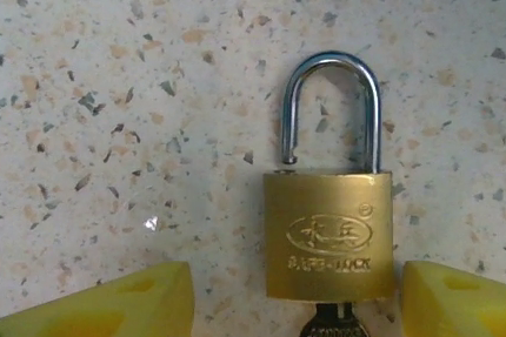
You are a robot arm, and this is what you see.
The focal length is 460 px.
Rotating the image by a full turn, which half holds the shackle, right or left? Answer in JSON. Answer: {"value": "right"}
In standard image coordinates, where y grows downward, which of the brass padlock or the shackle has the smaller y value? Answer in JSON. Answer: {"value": "the shackle"}
